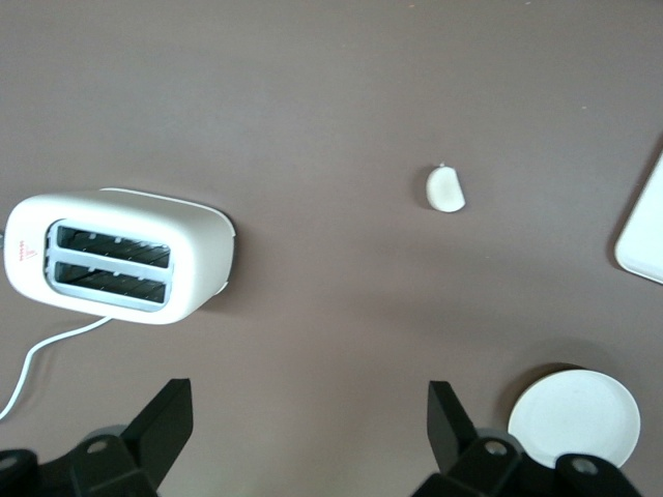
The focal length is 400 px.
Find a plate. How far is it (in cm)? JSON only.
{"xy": [576, 411], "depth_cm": 62.9}
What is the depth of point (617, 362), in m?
0.619
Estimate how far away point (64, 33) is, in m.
0.558
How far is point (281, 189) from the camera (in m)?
0.587
